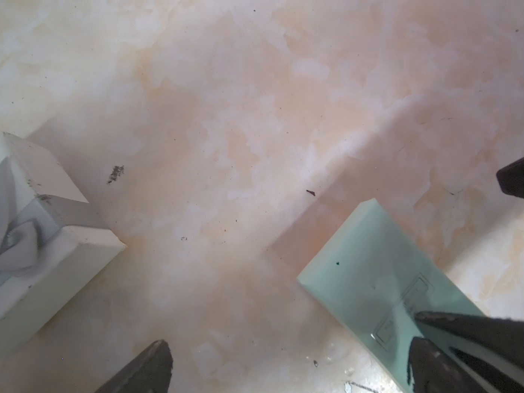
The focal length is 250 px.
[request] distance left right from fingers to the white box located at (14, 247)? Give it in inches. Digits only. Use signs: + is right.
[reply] -4.7
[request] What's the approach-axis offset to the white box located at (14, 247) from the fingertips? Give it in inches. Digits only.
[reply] 1.1
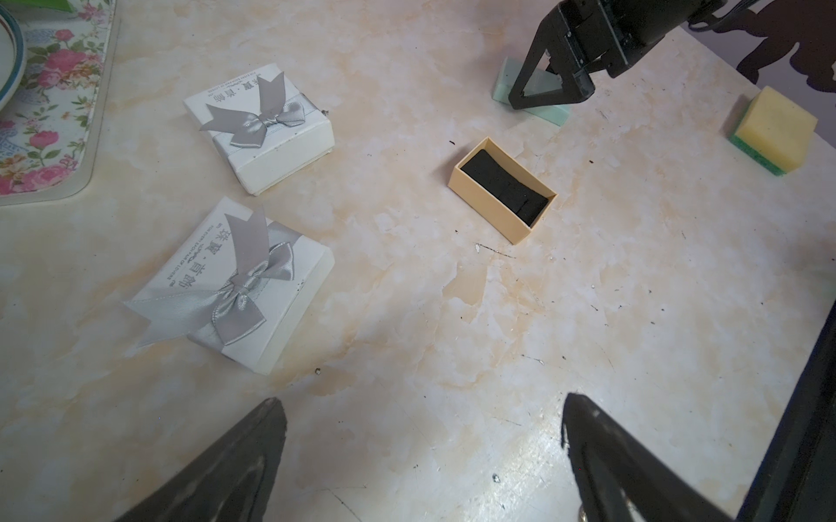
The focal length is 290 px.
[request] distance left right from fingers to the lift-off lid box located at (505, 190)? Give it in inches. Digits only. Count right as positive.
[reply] 2.8
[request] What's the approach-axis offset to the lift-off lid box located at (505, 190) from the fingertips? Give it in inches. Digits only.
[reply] 7.2
